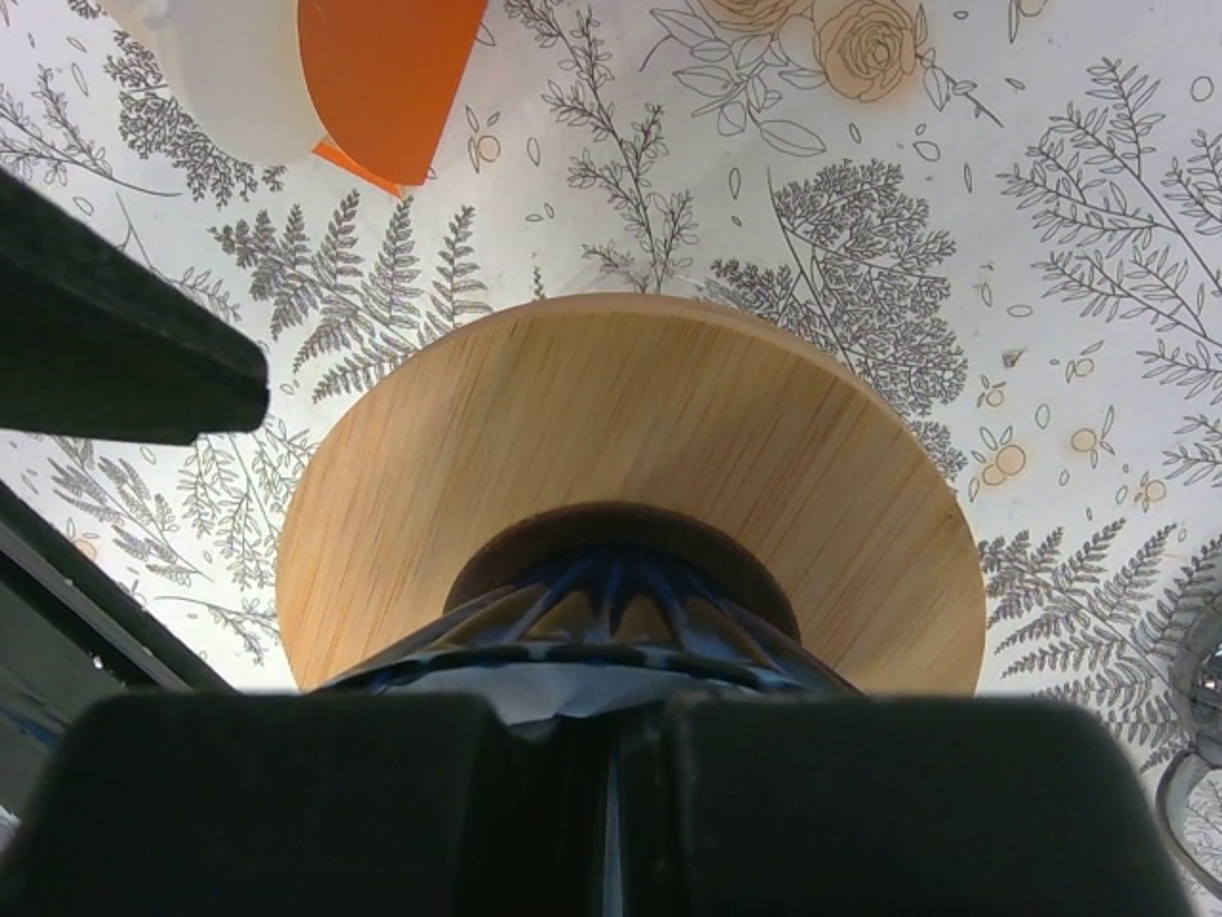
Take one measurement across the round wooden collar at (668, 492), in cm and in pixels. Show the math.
True size ≈ 10.3 cm
Edge pixels: (299, 490), (954, 495)
Size in the image = √((954 - 299)² + (495 - 490)²) = 655 px
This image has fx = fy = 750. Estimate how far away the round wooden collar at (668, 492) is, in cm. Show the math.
Distance from the camera = focal length × true size / size in the image = 750 × 10.3 / 655 = 11.8 cm
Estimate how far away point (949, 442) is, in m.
0.259
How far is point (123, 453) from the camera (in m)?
0.289
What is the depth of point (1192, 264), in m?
0.228
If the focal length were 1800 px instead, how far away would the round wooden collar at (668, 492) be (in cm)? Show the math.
Distance from the camera = focal length × true size / size in the image = 1800 × 10.3 / 655 = 28.3 cm
